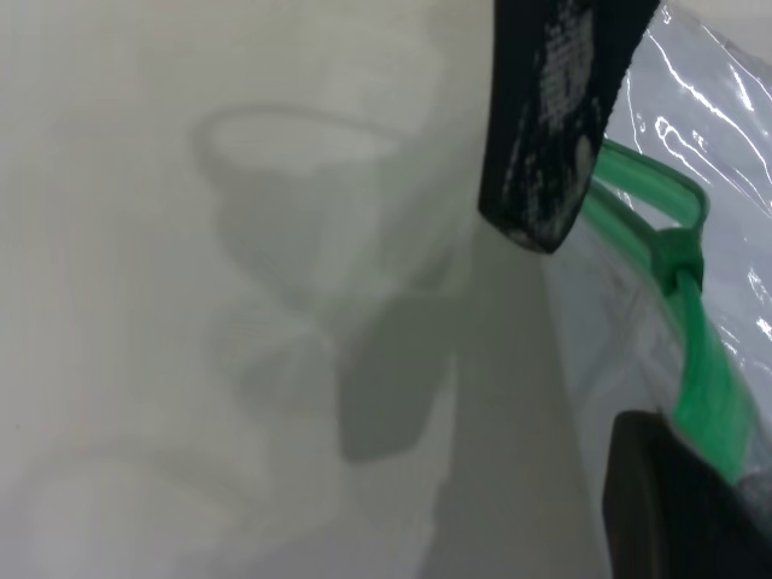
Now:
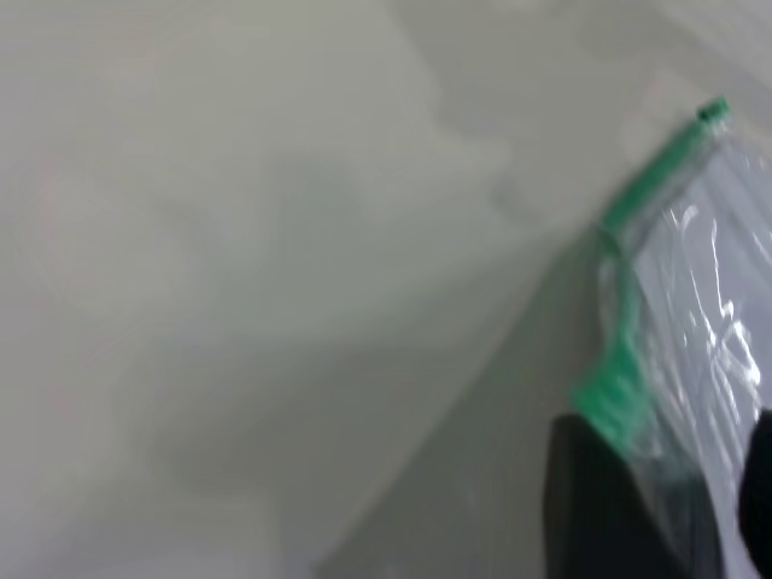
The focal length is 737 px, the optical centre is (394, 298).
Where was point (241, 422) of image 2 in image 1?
[142, 497]
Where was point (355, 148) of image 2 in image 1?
[185, 162]
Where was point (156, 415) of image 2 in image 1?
[54, 525]
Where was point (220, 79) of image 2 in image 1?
[21, 146]
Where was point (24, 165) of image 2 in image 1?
out of view
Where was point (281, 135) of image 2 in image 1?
[102, 181]
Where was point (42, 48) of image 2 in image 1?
out of view
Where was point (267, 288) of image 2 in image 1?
[131, 350]
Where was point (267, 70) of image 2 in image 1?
[68, 115]
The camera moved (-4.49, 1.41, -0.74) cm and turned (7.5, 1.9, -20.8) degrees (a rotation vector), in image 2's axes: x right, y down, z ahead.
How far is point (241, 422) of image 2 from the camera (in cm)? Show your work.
Match in image 1: (142, 497)
Lens distortion: small
Without the rotation = (142, 497) rotated by (-7.5, -1.9, 20.8) degrees = (30, 492)
Disparity in x = 30 - 241 = -211 px
Pixels from centre = 30 - 394 = -364 px
Depth = (focal length * move right - pixels from centre * move ahead) / disparity = (737 * (-4.49) - (-364) * (-0.74)) / (-211) = (-3309.13 - 269.36) / (-211) = -3578.49 / (-211) = 17.0 cm
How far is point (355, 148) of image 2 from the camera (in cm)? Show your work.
Match in image 1: (185, 162)
Lens distortion: small
Without the rotation = (185, 162) rotated by (-7.5, -1.9, 20.8) degrees = (208, 189)
Disparity in x = 208 - 355 = -147 px
Pixels from centre = 208 - 394 = -186 px
Depth = (focal length * move right - pixels from centre * move ahead) / disparity = (737 * (-4.49) - (-186) * (-0.74)) / (-147) = (-3309.13 - 137.64) / (-147) = -3446.77 / (-147) = 23.4 cm
